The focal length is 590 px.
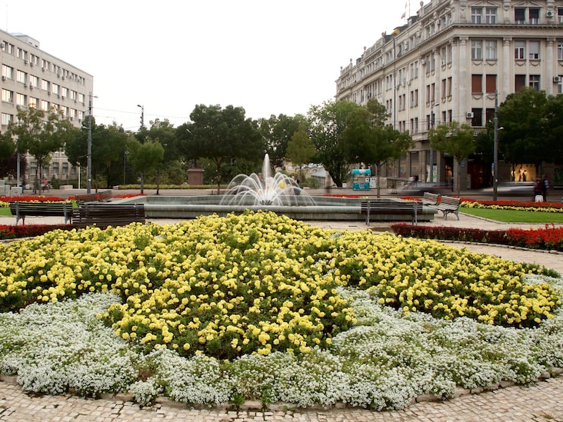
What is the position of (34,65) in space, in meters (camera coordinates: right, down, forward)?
(-32.43, -19.15, 76.12)

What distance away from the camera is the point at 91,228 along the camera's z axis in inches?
472

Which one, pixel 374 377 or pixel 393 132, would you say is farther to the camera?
pixel 393 132

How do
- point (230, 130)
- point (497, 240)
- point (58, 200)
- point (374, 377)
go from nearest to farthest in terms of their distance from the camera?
1. point (374, 377)
2. point (497, 240)
3. point (58, 200)
4. point (230, 130)

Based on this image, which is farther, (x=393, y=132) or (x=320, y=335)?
(x=393, y=132)

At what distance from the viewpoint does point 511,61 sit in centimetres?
5675

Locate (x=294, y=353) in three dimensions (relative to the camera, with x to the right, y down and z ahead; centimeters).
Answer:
(13, 146, 609)

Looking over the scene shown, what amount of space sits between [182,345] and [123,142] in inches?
1981

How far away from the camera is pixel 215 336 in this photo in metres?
6.22

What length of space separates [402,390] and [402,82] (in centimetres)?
7027

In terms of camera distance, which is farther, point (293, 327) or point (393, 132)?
point (393, 132)

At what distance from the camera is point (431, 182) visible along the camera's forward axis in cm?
6122

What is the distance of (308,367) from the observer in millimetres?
5711

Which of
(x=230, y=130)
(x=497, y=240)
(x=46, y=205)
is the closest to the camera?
(x=497, y=240)

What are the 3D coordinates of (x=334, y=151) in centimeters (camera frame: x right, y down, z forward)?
(584, -660, 6598)

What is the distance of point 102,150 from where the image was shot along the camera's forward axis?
52.7 m

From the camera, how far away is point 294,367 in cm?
571

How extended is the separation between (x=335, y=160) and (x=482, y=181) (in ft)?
52.3

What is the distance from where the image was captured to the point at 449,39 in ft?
187

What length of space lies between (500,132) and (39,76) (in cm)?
5867

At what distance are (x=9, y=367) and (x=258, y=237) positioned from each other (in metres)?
5.40

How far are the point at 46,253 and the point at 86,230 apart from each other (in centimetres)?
229

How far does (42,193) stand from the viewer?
4684cm
